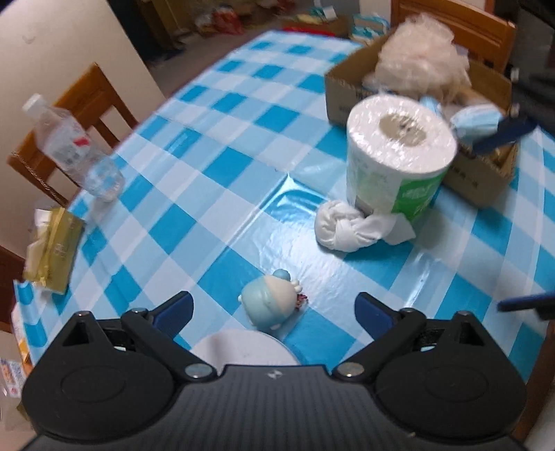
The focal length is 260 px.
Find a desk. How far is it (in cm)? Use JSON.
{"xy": [225, 173], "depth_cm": 33.0}
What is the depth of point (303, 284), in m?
0.25
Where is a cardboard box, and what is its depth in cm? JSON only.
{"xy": [347, 101], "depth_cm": 27.5}
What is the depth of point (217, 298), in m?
0.26
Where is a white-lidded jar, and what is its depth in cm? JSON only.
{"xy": [243, 347], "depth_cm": 16.7}
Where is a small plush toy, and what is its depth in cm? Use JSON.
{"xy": [267, 309], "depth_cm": 20.7}
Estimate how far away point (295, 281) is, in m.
0.23
